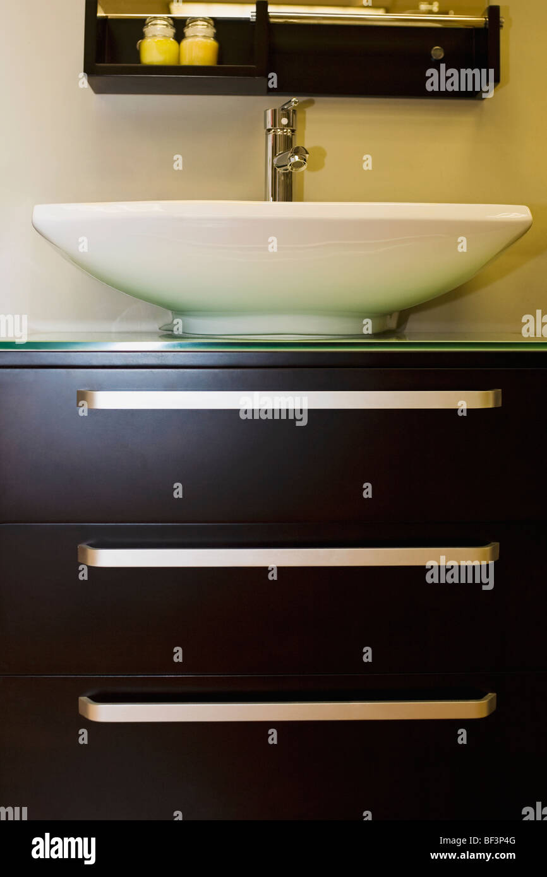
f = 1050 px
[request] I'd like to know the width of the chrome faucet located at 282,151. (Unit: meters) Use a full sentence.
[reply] The chrome faucet located at 282,151 has a width of 0.05 m.
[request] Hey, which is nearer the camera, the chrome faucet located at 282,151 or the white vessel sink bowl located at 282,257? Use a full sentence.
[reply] Measured from the camera, the closer of the chrome faucet located at 282,151 and the white vessel sink bowl located at 282,257 is the white vessel sink bowl.
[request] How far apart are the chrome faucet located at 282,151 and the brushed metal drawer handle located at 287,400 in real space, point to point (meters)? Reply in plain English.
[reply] Straight-line distance, the chrome faucet located at 282,151 to the brushed metal drawer handle located at 287,400: 0.40 m.
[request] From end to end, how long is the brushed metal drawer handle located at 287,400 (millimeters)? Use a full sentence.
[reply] The physical length of the brushed metal drawer handle located at 287,400 comes to roughly 393 mm.
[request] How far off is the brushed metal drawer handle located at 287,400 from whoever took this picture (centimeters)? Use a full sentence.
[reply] The z-distance from the camera to the brushed metal drawer handle located at 287,400 is 98 cm.
